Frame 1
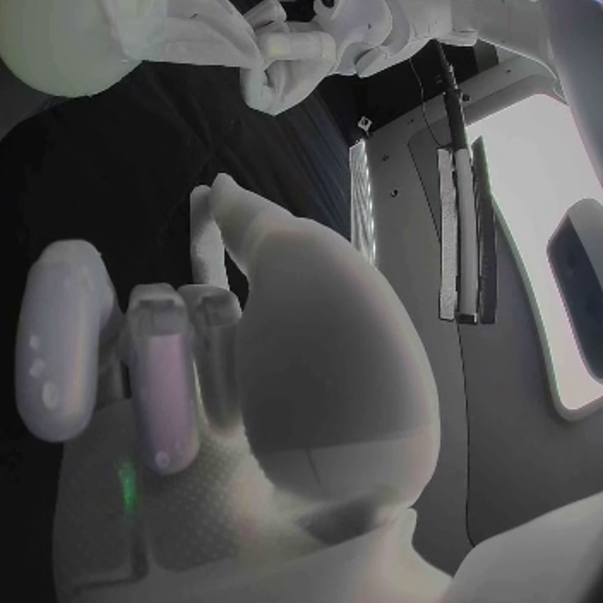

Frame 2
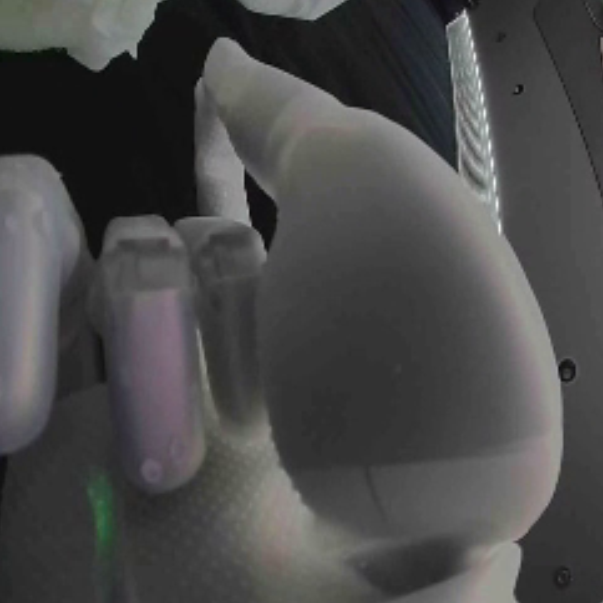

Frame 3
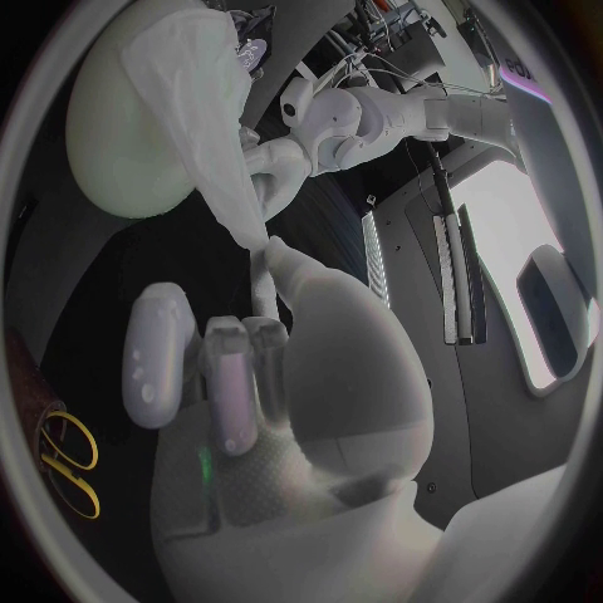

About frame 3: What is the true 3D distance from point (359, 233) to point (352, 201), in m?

~0.59 m.

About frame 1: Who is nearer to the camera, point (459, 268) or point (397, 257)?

Point (459, 268).

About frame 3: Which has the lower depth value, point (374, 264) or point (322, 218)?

Point (322, 218).

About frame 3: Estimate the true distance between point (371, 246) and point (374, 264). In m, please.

~0.31 m.

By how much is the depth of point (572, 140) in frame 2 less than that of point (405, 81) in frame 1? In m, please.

0.72 m.

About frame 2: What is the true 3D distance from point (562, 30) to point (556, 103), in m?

~0.47 m.

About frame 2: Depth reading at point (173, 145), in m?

~0.61 m.

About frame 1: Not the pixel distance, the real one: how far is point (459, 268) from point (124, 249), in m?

~0.85 m.

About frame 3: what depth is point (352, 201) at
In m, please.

~2.52 m.

